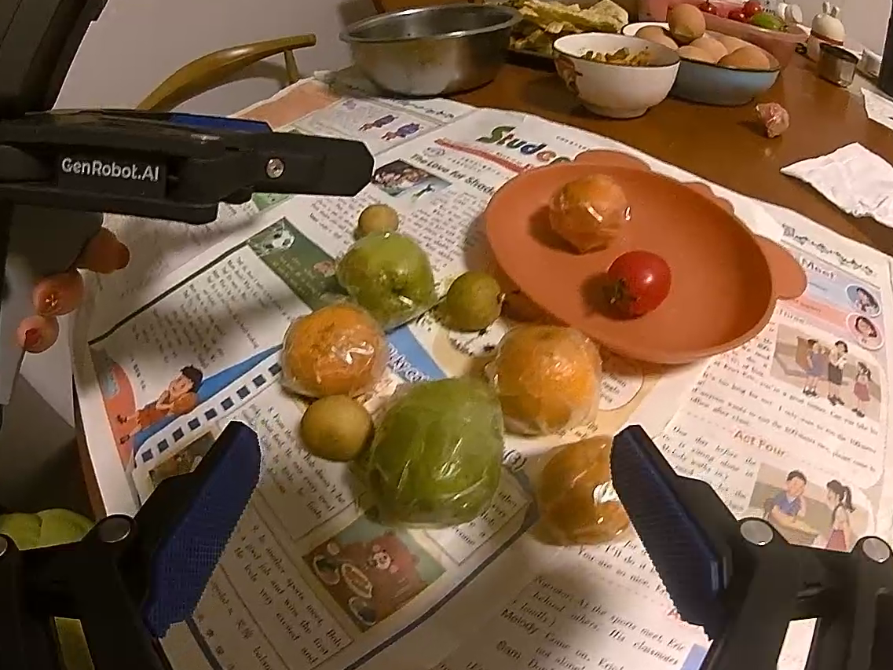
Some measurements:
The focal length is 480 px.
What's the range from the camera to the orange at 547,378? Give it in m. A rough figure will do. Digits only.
0.16
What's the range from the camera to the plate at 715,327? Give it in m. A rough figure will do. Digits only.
0.20
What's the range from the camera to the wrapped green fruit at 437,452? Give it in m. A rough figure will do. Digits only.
0.14
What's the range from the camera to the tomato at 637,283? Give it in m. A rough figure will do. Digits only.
0.20
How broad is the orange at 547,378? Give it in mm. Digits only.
39
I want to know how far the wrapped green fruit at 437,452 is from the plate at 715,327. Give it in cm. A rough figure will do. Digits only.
15
